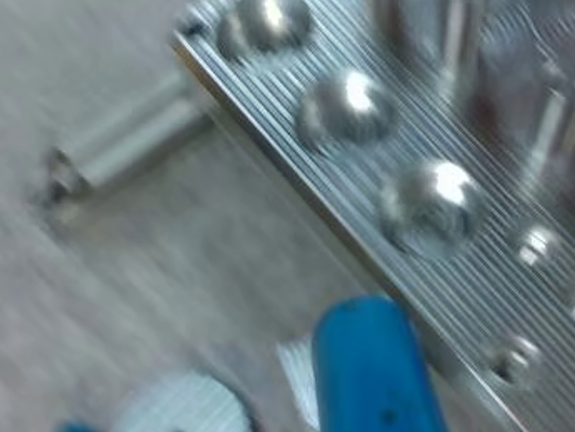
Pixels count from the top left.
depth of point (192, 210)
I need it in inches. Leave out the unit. 17.6
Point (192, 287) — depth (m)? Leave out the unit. 0.433
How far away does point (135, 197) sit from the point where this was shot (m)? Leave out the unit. 0.452
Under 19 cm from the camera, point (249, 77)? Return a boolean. false
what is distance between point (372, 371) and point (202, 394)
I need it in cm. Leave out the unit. 27.0
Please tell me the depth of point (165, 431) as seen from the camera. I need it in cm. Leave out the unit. 38.1
